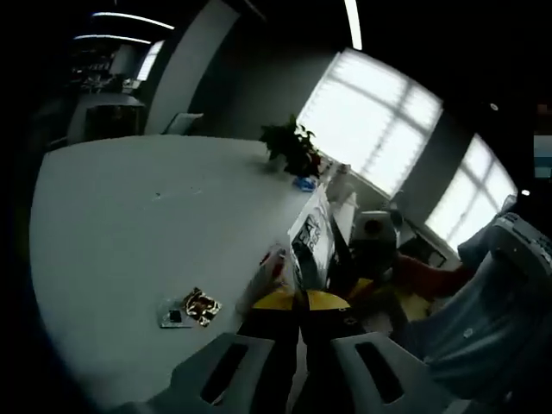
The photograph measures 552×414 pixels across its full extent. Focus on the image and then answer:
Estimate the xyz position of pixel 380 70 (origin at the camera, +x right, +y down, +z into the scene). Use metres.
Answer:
(1.257, -2.026, 1.802)

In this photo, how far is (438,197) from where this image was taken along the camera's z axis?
76.79 inches

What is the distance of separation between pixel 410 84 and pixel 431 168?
124.9cm

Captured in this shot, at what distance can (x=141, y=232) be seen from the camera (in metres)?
0.31

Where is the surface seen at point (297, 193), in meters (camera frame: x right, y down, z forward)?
(0.022, -0.098, 1.000)

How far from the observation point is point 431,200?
6.576ft

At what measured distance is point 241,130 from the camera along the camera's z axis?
8.197ft

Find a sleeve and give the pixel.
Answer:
(492, 302)

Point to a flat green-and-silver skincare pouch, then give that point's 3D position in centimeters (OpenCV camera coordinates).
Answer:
(314, 246), at (1.6, 2.7, 13.9)

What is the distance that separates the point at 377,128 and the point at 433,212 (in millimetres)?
1422

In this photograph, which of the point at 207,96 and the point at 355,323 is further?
the point at 207,96

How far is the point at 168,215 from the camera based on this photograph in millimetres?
403

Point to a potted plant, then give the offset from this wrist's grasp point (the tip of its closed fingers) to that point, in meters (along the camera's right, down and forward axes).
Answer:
(291, 149), offset (-0.005, -0.430, 0.954)

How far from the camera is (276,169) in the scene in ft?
3.83

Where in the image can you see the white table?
(129, 215)

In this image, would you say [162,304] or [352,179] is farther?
[352,179]

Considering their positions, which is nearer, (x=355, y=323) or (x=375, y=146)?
(x=355, y=323)

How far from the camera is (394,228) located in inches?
10.02

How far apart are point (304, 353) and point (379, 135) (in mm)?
2512

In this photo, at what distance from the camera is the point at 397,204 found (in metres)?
2.20

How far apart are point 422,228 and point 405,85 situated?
2066 millimetres
